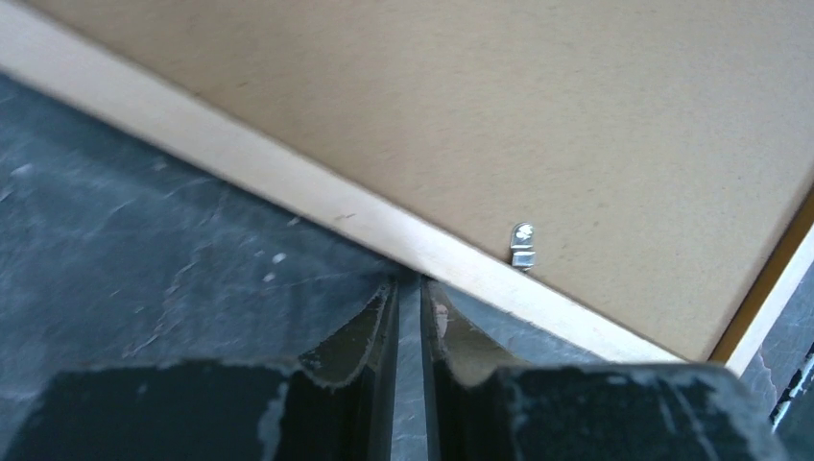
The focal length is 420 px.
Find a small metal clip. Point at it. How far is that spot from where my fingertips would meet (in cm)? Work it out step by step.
Where the fingertips would meet: pixel (408, 283), depth ≈ 14.9 cm
Small metal clip: pixel (521, 245), depth ≈ 15.3 cm
Ahead = object depth - fingertip depth = 15.3 - 14.9 = 0.4 cm
Right of the fingertips ≈ 4.2 cm
Down from the fingertips ≈ -1.4 cm
Straight-line distance = √(ahead² + right² + down²) = √(0.4² + 4.2² + (-1.4)²) = 4.4 cm
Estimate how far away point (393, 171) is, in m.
0.133
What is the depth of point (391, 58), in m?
0.125
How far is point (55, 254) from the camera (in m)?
0.120
